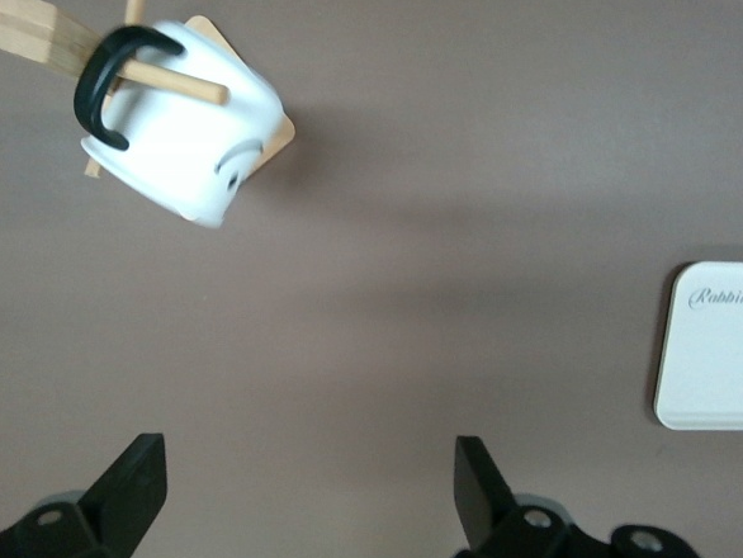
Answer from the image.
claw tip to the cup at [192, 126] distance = 18.7 centimetres
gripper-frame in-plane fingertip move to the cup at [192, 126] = left 7.0 centimetres, up 13.4 centimetres
